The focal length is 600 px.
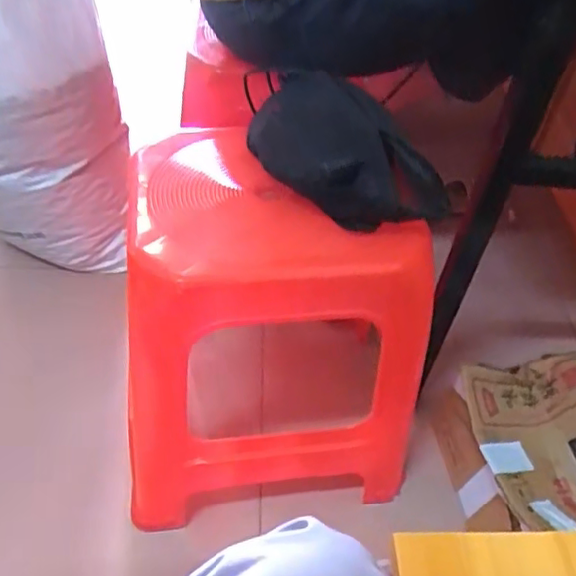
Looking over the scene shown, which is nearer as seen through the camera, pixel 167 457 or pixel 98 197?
pixel 167 457

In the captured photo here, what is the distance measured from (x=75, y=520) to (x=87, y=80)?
3.147 ft

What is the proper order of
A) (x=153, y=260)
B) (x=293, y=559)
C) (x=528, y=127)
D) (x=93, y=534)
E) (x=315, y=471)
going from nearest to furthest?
(x=293, y=559) < (x=153, y=260) < (x=528, y=127) < (x=315, y=471) < (x=93, y=534)

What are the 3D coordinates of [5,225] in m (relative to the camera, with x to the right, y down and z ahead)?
(-0.460, -0.101, 0.976)

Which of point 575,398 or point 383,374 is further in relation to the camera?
point 575,398

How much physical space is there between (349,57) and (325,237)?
467 mm

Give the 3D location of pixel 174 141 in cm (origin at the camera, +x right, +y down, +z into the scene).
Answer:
(-13.5, -17.3, 71.0)

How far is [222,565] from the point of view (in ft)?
1.221

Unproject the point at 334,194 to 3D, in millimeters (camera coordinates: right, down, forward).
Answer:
(47, -96, 614)

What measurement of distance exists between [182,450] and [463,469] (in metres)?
0.479

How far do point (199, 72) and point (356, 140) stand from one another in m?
0.353

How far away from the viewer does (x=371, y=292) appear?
0.592 metres

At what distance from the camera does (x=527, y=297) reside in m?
1.182

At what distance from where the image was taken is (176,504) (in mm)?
789

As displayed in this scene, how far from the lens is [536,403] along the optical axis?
89.9 cm

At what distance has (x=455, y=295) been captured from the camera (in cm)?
83.0

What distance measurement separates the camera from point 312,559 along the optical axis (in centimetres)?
35.0

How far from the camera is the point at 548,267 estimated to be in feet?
3.827

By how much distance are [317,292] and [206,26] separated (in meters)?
0.453

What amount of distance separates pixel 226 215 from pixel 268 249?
0.233 feet

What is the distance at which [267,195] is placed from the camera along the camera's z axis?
0.634m

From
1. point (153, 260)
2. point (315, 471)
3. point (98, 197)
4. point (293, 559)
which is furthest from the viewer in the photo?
point (98, 197)

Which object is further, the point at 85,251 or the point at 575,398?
the point at 85,251
